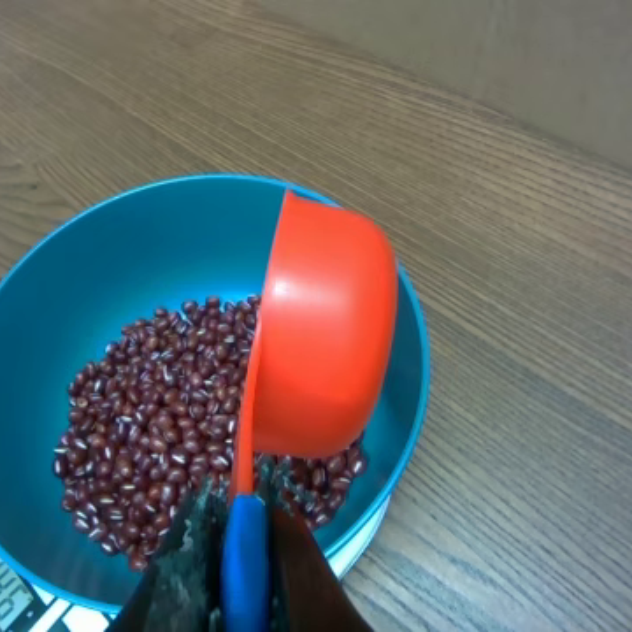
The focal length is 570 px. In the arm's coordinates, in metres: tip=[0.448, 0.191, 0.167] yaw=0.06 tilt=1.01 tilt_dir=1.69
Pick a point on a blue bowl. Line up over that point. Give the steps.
Blue bowl: pixel (165, 246)
Going straight down, the gripper lands at: (295, 621)
Gap right in the image ≈ -0.054 m
Gap up in the image ≈ 0.148 m
Image right, in the arm's axes = (cos(yaw), sin(yaw)) = (cos(0.06), sin(0.06)) = (0.998, 0.060)
Image up, in the arm's axes = (-sin(yaw), cos(yaw)) = (-0.060, 0.998)
Move = gap right × image right + gap up × image up = -0.054 × (0.998, 0.060) + 0.148 × (-0.060, 0.998) = (-0.063, 0.144) m
Target = tip + move = (0.448, 0.191) + (-0.063, 0.144) = (0.385, 0.335) m
Distance to move = √((-0.063)² + 0.144²) = 0.157 m
Lined up before the move (within 0.02 m)? 0.157 ≥ 0.02, so no
